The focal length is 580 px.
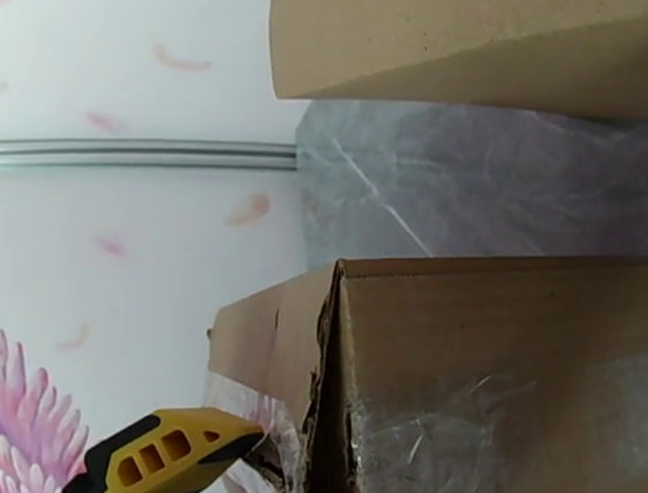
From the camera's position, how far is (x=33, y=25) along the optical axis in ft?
1.721

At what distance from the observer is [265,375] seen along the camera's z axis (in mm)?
217

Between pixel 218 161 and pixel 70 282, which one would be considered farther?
pixel 218 161

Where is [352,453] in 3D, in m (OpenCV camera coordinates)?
(0.007, 0.057, 0.152)

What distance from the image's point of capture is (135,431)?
204 millimetres

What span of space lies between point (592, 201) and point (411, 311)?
6.55 inches

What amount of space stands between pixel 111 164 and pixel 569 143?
0.647m

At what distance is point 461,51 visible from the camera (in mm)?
109

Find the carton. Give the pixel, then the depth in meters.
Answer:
(512,401), 0.169 meters

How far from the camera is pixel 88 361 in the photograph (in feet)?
2.264

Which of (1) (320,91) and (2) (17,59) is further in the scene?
(2) (17,59)

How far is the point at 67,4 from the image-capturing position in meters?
0.510

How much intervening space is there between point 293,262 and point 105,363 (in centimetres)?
29.4

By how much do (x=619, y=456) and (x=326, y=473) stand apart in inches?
4.32

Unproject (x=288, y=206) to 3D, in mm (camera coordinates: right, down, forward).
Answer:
(-50, -57, 833)

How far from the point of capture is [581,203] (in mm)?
288

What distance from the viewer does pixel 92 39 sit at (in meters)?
0.567

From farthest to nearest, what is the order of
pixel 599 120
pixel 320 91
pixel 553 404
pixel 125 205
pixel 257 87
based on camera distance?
pixel 125 205 > pixel 257 87 > pixel 599 120 > pixel 320 91 > pixel 553 404
